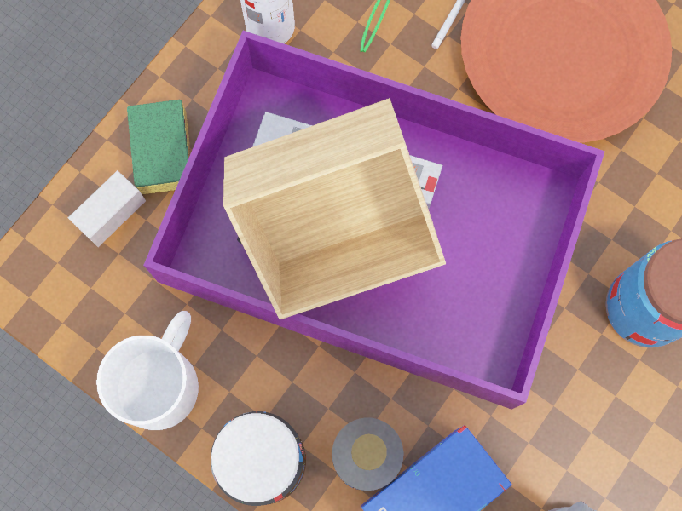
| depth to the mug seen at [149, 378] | 96 cm |
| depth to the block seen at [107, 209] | 97 cm |
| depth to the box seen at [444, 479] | 87 cm |
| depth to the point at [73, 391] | 156 cm |
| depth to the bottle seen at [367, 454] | 82 cm |
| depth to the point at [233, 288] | 98 cm |
